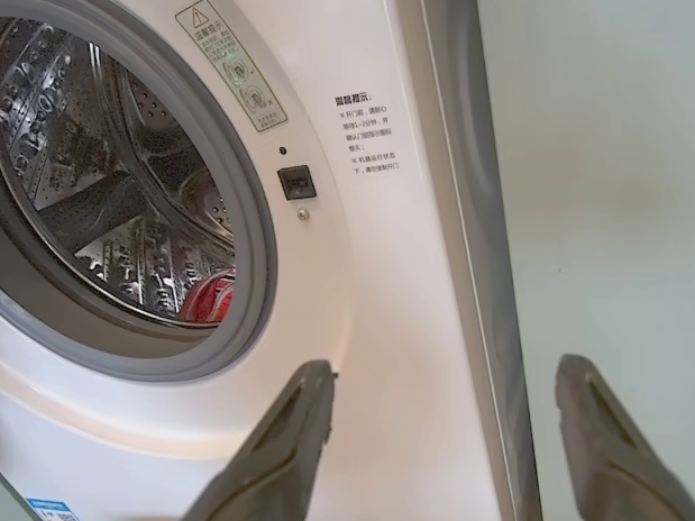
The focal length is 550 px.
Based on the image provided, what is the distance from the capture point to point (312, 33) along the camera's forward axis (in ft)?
1.028

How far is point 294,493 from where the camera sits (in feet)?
0.261

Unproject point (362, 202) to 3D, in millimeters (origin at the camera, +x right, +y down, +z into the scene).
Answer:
(10, -36, 353)

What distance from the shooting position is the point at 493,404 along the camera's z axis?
16.40 inches

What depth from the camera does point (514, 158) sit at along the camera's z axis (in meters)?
0.315

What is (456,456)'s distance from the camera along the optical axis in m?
0.441

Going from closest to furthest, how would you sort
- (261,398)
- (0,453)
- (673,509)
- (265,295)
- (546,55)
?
(673,509) → (546,55) → (265,295) → (261,398) → (0,453)

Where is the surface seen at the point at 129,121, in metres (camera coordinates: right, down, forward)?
(-0.277, -0.178, 0.768)

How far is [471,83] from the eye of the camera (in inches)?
12.20

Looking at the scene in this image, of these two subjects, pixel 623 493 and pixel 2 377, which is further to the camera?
pixel 2 377

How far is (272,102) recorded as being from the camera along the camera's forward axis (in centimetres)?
35.9

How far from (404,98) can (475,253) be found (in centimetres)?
11.2

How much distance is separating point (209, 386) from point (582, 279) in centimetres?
35.3

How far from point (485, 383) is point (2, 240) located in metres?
0.461

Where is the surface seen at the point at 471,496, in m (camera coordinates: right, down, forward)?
(0.108, 0.209, 0.462)

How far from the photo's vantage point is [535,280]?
347 mm

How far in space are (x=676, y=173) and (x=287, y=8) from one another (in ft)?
0.773

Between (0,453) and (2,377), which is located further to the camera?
(0,453)

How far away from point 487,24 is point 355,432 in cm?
33.2

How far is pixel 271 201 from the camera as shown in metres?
0.399

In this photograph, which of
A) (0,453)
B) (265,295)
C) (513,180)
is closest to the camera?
(513,180)

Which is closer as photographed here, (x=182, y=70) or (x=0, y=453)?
(x=182, y=70)

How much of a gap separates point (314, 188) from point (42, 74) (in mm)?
462
